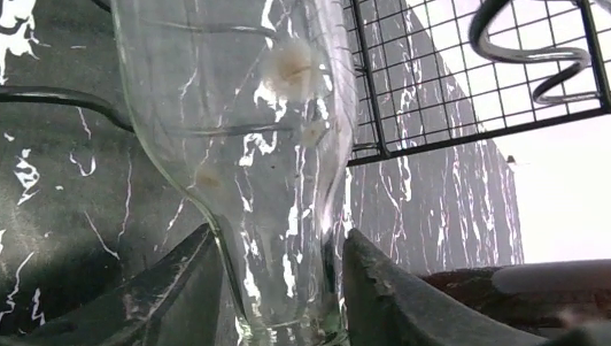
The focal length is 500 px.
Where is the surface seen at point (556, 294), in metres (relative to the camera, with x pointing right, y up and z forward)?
(0.156, -0.076, 0.311)

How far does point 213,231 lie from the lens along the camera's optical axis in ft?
0.411

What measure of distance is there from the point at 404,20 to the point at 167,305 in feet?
1.387

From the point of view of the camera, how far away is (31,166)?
0.124 meters

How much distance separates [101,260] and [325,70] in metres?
0.081

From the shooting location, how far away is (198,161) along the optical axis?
114 millimetres

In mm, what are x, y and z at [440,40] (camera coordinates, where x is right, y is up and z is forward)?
(145, 143, 542)

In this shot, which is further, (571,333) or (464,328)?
(464,328)

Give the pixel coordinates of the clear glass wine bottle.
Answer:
(237,71)

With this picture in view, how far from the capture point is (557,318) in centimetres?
30.3

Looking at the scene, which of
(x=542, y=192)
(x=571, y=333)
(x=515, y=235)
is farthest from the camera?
(x=542, y=192)

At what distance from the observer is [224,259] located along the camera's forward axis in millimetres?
121

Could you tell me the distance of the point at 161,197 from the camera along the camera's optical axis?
0.162 metres

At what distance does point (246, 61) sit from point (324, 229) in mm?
44

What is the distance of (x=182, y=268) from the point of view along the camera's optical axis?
0.357ft

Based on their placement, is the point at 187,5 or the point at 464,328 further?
the point at 187,5

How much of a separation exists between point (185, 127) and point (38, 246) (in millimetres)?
50

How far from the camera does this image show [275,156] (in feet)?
0.377
